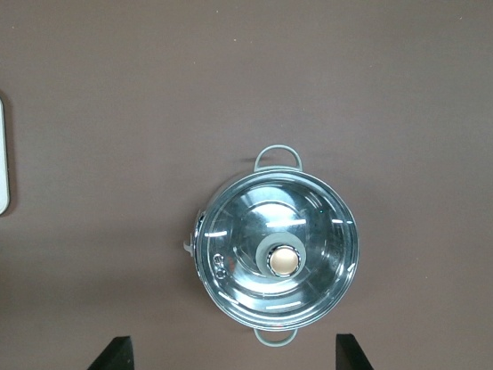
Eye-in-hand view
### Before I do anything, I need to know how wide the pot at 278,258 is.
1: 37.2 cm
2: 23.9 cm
2

